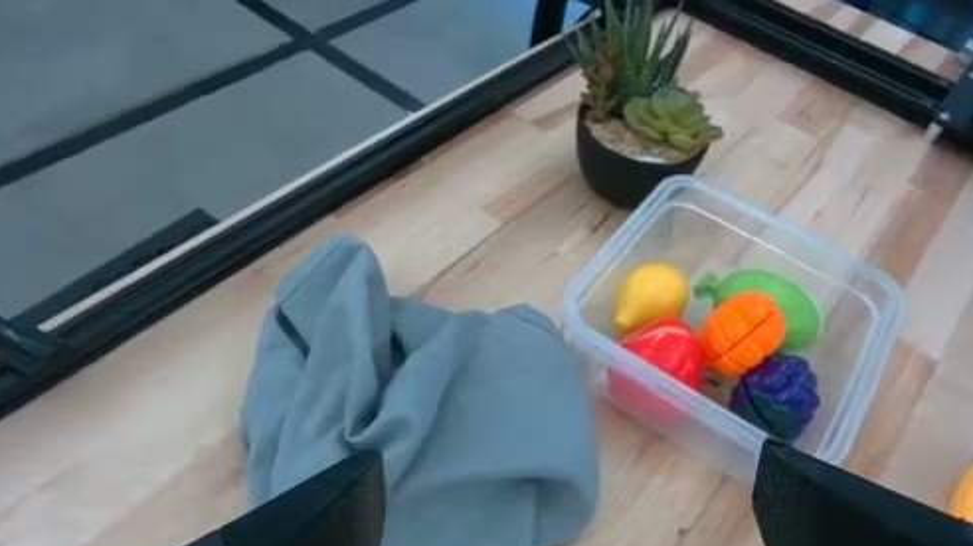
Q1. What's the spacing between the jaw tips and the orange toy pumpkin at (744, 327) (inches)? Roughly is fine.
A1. Something like 12 inches.

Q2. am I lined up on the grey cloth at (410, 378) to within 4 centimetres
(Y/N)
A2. N

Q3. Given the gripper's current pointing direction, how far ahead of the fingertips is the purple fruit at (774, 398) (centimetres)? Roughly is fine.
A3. Approximately 24 centimetres.

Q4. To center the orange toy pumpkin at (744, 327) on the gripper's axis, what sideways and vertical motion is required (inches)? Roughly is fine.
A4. Move the gripper 5 inches right and 2 inches down.

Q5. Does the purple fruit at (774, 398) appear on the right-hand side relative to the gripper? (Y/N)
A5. Y

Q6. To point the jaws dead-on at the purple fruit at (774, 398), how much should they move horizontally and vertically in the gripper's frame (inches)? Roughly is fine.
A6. The in-plane displacement from the gripper axis to the purple fruit at (774, 398) amounts to 6 inches right and 3 inches down.

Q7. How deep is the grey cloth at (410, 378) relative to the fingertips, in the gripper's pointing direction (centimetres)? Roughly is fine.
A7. About 19 centimetres along the axis.

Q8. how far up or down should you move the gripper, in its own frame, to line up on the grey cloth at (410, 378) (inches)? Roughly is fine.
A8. The up/down offset of the grey cloth at (410, 378) from the tool axis, in gripper coordinates, is 2 inches down.

